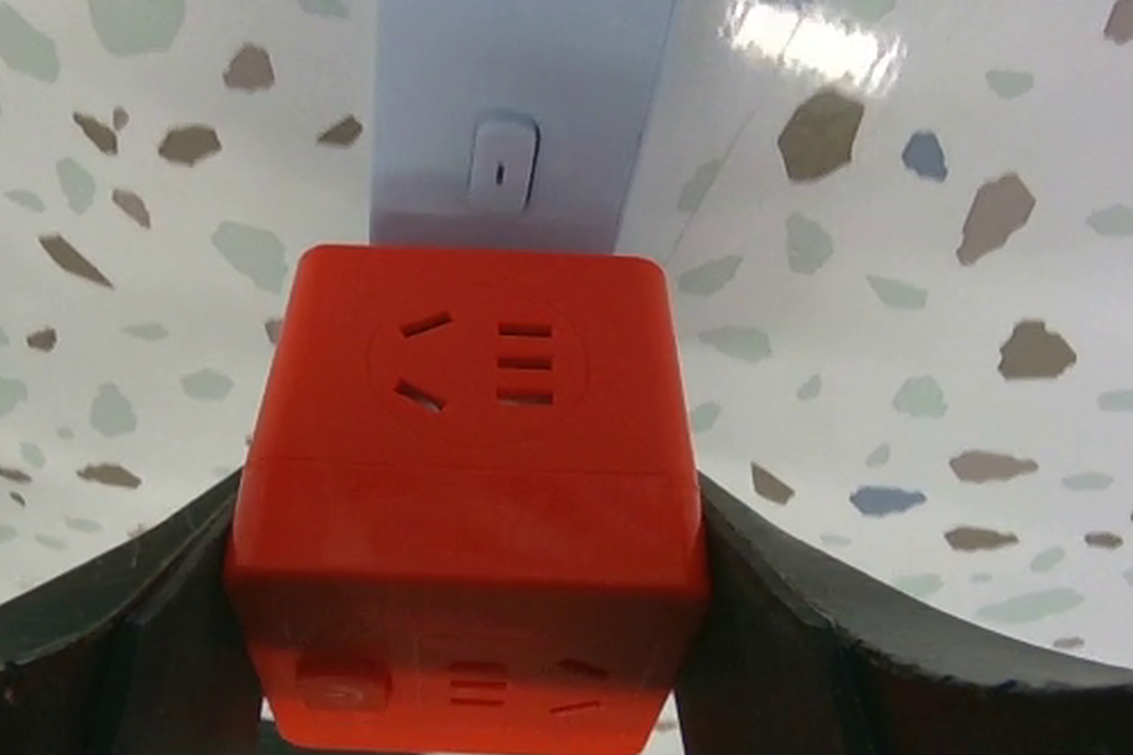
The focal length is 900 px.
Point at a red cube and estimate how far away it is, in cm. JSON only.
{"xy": [467, 567], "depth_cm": 10.6}
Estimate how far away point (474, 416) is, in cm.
11.7
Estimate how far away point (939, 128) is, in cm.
16.2
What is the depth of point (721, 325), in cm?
20.0
